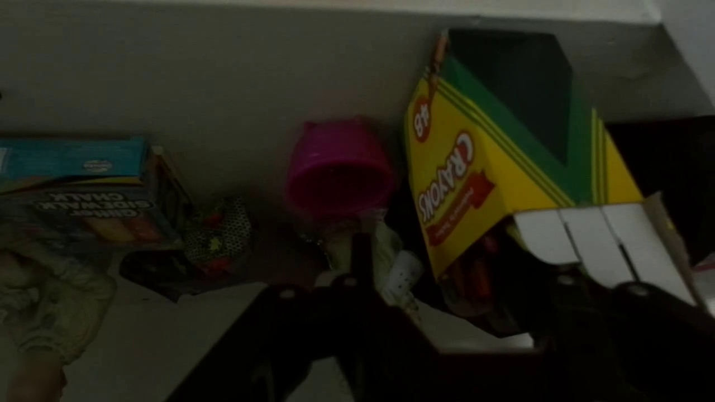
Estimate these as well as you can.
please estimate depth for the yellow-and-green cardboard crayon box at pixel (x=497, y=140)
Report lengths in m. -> I'd estimate 0.147m.
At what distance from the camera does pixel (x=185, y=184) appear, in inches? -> Close to 9.8in.
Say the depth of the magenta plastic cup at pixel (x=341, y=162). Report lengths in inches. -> It's 7.7in away.
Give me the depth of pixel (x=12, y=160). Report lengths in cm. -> The depth is 18.9cm.
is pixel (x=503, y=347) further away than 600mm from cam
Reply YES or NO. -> NO
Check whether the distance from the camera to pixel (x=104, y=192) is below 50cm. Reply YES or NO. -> YES
